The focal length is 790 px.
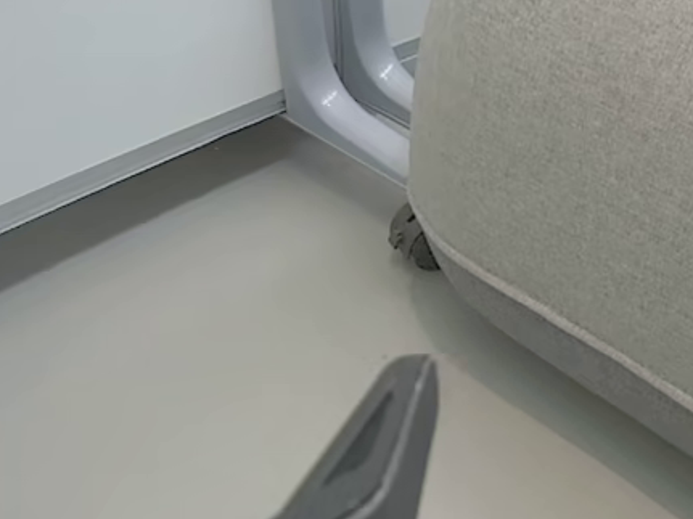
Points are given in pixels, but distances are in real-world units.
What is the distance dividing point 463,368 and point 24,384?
0.293 meters

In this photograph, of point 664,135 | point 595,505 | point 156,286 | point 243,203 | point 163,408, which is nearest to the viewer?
point 664,135

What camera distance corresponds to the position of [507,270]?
47.7 cm

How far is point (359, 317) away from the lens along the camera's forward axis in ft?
2.054

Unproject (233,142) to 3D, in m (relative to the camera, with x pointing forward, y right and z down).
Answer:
(0.800, -0.098, -0.108)

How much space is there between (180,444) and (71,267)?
19.8 cm

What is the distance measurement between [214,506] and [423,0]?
0.522 meters

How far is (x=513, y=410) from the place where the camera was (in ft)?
1.811

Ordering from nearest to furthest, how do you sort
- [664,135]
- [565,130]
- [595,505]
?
[664,135], [565,130], [595,505]

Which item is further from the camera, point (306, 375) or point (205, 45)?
point (205, 45)

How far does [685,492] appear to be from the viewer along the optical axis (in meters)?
0.492

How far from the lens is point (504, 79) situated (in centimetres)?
41.9

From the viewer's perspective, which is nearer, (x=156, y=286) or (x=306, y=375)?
(x=306, y=375)

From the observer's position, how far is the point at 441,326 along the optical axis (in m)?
0.619

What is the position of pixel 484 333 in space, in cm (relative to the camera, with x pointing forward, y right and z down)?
(61.3, 10.7, 5.7)

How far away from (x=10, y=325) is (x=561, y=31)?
44.4cm

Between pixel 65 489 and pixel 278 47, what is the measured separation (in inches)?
15.07

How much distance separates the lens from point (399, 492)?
0.283 ft

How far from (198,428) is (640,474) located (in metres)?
0.299

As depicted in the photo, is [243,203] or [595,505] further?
[243,203]

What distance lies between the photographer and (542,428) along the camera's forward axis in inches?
21.25

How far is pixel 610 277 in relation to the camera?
41.2 centimetres

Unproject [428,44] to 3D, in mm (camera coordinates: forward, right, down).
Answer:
(473, 49, -125)
